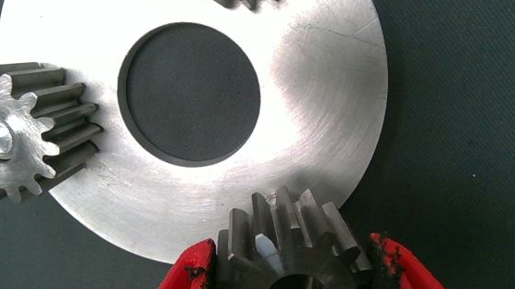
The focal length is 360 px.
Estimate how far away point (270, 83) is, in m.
0.123
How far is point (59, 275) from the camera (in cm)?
15.5
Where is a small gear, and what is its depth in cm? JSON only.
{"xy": [293, 268], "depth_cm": 8.4}
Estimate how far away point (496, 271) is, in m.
0.146
